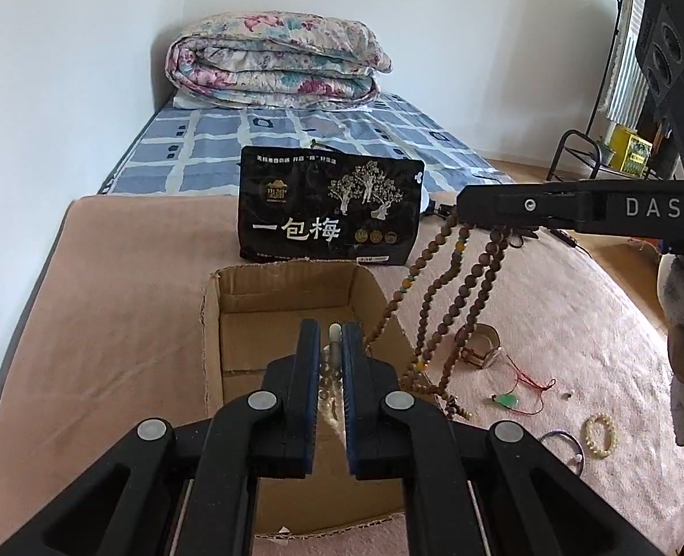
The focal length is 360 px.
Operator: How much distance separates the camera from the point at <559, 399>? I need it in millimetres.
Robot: about 354 millimetres
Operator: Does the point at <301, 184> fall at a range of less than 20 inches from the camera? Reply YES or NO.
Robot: YES
